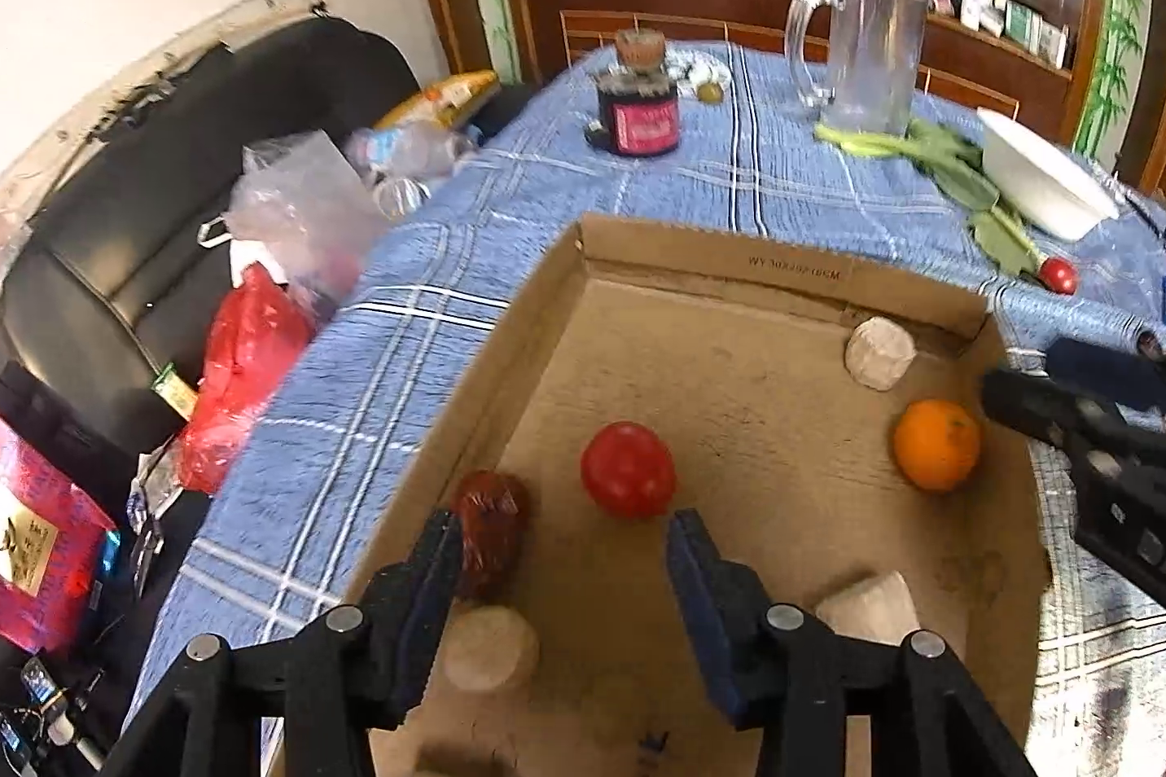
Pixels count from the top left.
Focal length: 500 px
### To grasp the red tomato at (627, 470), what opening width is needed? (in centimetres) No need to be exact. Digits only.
3

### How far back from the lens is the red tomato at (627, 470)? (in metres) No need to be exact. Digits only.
0.15

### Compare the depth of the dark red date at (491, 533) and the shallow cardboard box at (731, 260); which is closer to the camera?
dark red date

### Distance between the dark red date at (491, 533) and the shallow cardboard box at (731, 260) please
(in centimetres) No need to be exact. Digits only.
15

